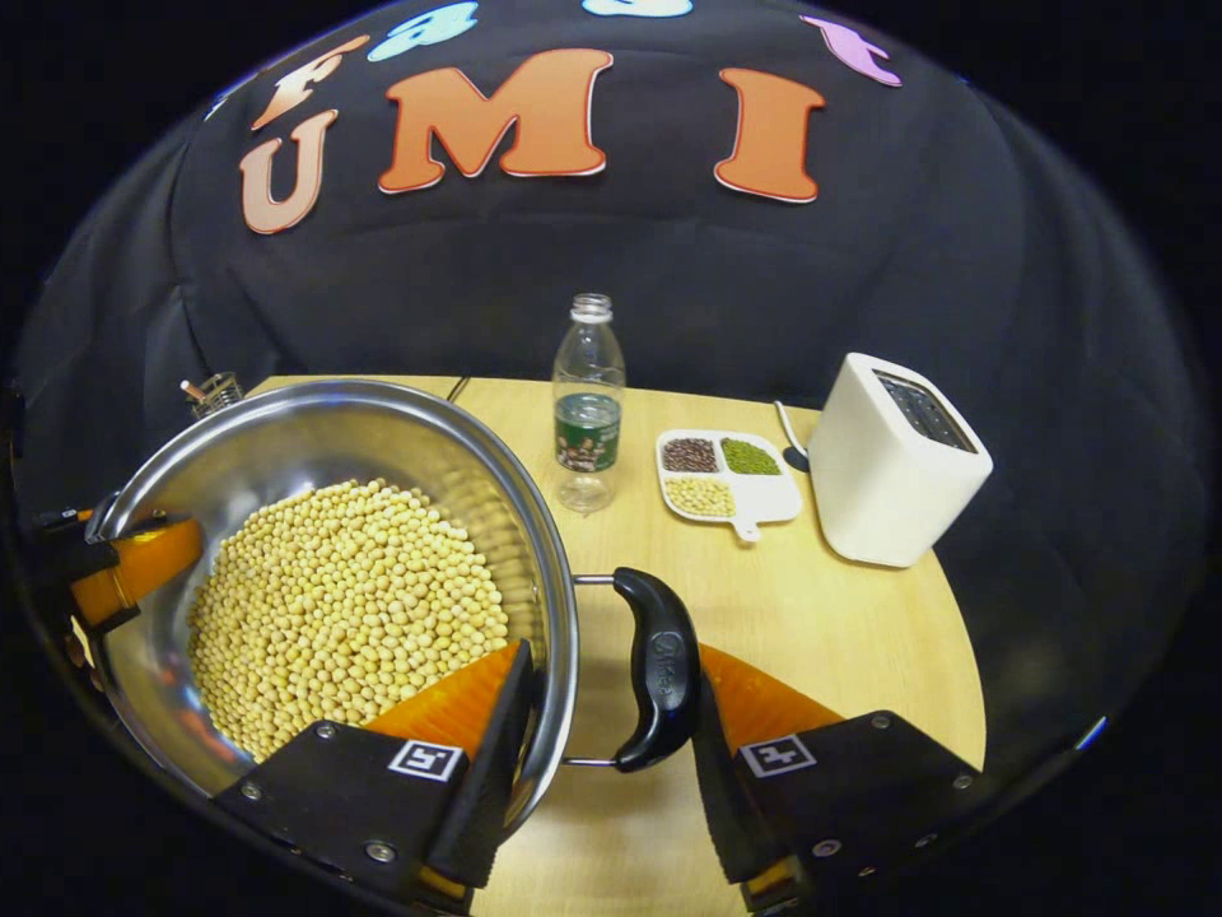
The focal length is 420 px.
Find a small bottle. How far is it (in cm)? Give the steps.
Pixel: (589, 367)
Opposite edges: (554, 403), (620, 403)
Span in pixels = 620 - 554 = 66 px
Actual span ~ 5.2 cm
Depth = focal length * actual span / span in pixels = 420 * 5.2 / 66 = 33.1 cm
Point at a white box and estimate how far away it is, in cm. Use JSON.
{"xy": [901, 466], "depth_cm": 26.6}
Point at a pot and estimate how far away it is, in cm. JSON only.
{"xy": [313, 434], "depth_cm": 19.0}
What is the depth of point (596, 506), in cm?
41.3
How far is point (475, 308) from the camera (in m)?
0.61
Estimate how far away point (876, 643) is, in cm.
27.7
